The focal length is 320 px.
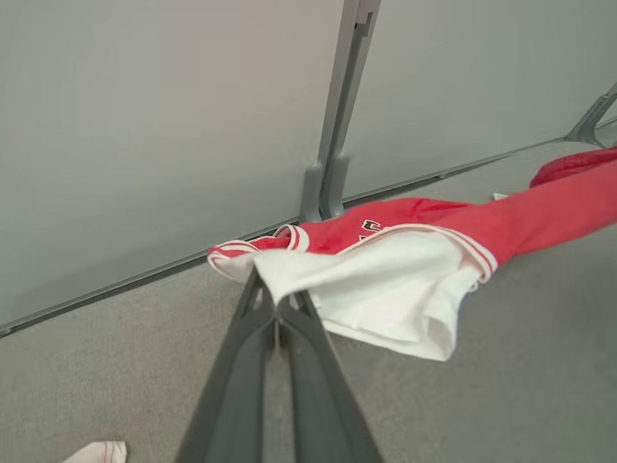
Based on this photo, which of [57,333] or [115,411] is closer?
[115,411]

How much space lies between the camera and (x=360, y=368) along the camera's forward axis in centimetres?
29.3

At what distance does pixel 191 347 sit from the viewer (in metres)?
0.289

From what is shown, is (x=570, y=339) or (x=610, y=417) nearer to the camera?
(x=610, y=417)

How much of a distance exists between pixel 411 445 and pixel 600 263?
0.377m

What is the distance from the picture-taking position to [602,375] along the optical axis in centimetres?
33.3

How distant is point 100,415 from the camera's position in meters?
0.240

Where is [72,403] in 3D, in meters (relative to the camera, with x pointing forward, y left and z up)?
(0.243, 0.203, -0.149)

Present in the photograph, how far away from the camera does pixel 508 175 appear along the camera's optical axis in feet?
1.856

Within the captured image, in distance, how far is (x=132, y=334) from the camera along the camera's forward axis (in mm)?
292

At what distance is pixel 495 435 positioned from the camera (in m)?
0.276

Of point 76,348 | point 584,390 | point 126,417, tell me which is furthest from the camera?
point 584,390

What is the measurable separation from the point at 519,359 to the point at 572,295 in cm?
13.4

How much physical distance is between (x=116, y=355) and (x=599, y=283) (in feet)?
1.873

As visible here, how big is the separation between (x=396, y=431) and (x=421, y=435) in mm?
23

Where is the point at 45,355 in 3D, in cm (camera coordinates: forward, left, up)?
(26.8, 25.0, -11.8)

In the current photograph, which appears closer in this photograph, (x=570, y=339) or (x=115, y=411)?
(x=115, y=411)

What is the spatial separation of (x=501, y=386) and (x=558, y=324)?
0.120 m

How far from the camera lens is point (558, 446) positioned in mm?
279

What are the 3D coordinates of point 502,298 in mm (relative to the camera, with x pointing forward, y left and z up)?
(373, -224, -77)

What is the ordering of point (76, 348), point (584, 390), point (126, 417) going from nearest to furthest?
point (126, 417) → point (76, 348) → point (584, 390)

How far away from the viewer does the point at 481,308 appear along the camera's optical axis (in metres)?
0.356

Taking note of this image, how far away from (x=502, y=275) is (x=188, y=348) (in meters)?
0.369
